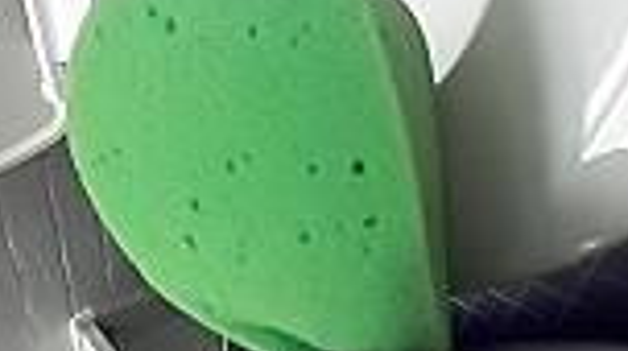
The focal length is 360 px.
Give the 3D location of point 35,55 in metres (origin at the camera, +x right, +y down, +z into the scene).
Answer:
(-0.273, -0.117, 0.345)

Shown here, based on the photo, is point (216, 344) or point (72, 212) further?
point (216, 344)

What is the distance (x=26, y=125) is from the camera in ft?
1.161

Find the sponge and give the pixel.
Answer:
[258,171]

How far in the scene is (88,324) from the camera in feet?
2.566

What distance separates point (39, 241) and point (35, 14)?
1.734ft

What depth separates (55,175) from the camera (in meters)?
0.661

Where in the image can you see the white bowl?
[547,171]

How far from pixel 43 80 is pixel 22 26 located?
0.050m

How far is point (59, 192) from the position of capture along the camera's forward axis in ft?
2.223

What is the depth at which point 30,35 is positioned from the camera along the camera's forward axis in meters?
0.338

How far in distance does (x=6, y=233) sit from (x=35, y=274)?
0.113 metres

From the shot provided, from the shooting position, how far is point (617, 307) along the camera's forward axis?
458 mm

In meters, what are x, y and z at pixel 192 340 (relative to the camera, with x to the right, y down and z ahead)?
(-0.328, 0.445, 0.951)

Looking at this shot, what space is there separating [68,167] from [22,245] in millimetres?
170

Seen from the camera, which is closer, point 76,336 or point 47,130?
point 47,130

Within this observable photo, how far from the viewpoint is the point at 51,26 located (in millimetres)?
330

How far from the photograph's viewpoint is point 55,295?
2.435 feet

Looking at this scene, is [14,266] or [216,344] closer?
[14,266]
